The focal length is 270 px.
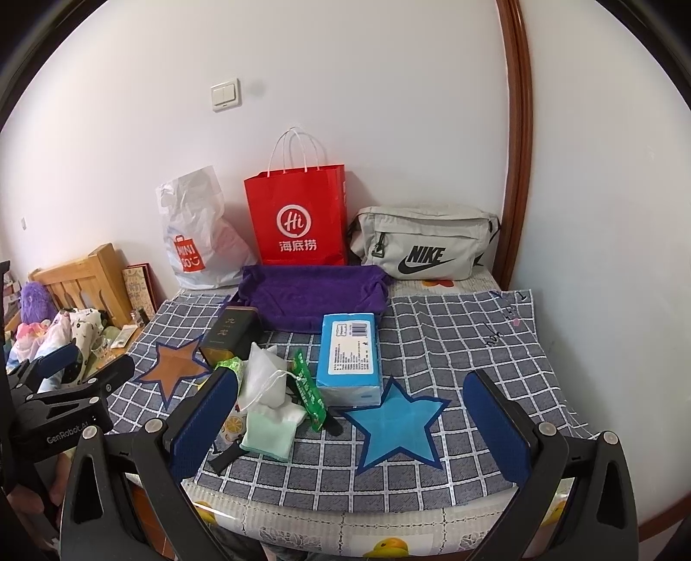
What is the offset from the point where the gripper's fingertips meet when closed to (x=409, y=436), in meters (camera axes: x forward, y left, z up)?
(0.193, -0.080, -0.159)

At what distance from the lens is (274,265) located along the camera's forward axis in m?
0.679

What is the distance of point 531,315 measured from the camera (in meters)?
0.545

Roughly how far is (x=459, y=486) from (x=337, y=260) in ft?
1.830

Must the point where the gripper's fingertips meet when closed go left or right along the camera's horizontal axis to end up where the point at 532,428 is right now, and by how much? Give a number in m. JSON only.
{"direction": "right", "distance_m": 0.058}

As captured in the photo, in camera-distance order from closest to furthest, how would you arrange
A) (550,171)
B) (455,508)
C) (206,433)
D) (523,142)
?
1. (206,433)
2. (455,508)
3. (550,171)
4. (523,142)

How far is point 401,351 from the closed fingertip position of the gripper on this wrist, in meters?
0.352

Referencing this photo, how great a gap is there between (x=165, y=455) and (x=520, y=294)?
706 mm

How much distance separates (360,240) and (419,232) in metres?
0.148

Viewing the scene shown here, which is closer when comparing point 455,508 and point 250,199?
point 455,508

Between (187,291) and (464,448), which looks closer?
(464,448)

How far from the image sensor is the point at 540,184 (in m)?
0.526

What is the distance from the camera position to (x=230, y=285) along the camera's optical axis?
671mm

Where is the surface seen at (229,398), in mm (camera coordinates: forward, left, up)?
(97, 50, -44)

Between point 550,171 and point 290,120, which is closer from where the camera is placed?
point 550,171

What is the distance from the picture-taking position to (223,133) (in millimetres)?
585

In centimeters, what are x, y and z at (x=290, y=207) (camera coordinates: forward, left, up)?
(59.3, 14.2, 20.3)

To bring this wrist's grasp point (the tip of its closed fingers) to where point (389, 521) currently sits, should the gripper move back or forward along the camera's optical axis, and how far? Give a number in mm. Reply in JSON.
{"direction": "forward", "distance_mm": 101}

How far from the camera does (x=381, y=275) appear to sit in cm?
60.9

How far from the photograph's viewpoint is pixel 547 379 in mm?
358

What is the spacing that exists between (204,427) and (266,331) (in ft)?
1.523

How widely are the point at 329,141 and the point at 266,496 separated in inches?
29.30

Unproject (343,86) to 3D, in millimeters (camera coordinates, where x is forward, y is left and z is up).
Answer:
(525, 17, 526)

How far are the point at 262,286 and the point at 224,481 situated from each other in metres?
0.482

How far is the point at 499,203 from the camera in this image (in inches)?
26.68

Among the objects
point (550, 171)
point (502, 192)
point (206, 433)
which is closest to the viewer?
point (206, 433)

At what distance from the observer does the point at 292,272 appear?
0.671 m
